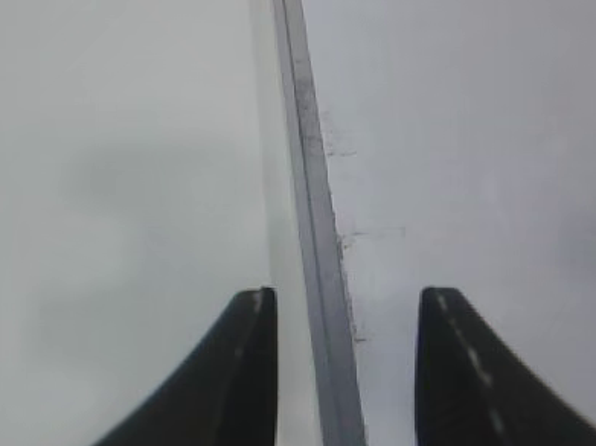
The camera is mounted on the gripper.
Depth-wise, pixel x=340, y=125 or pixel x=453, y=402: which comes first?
Pretty sure it's pixel x=453, y=402.
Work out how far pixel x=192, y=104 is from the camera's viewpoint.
Roughly 16.9 inches from the viewpoint.
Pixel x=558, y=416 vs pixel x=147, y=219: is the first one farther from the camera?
no
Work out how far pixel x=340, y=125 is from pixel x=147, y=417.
They're about 13.0 inches apart.
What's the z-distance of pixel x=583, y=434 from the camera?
3.1 inches from the camera.
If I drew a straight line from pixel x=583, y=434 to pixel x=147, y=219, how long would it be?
Somewhere around 12.9 inches.
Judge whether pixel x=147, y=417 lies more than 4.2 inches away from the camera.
no
